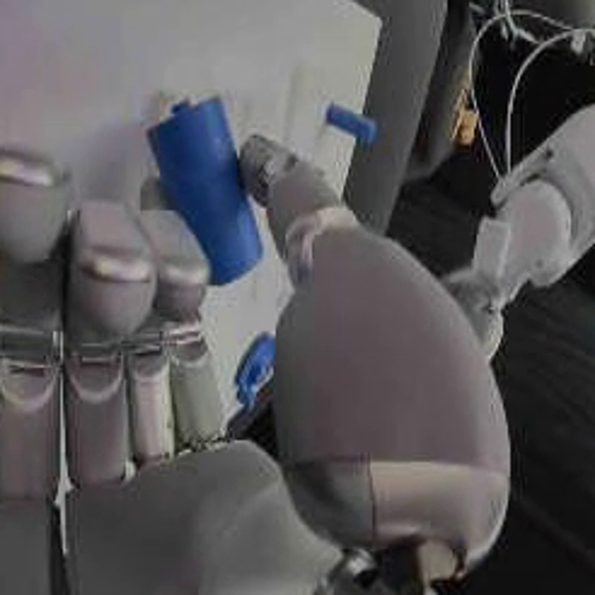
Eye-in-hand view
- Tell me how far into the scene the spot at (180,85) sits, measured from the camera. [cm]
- 13.8 cm
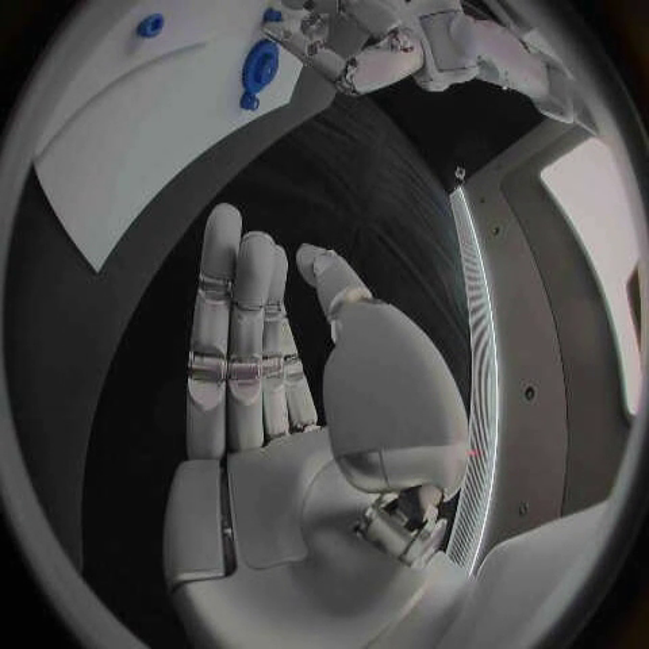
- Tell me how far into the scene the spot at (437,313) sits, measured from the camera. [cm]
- 105.9 cm
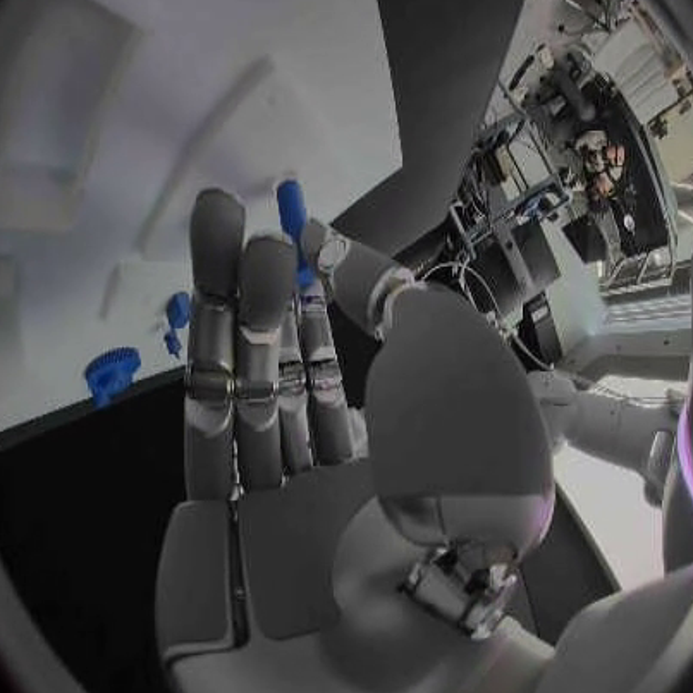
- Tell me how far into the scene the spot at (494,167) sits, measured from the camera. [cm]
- 89.0 cm
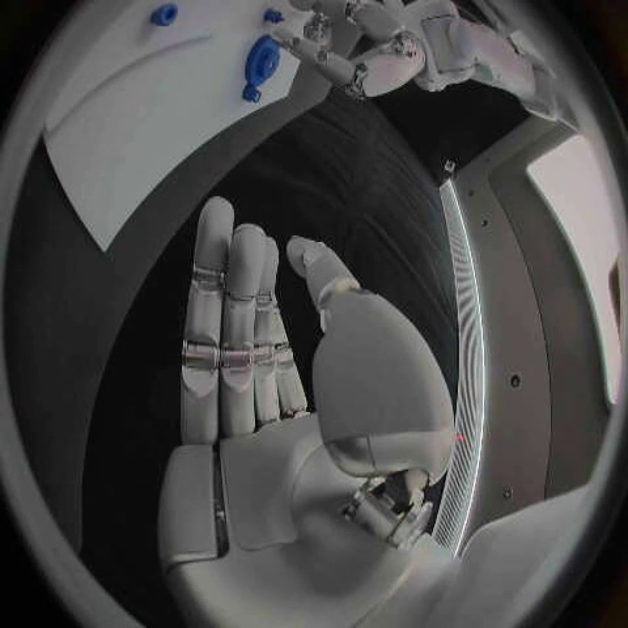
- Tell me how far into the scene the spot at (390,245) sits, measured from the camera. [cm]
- 96.0 cm
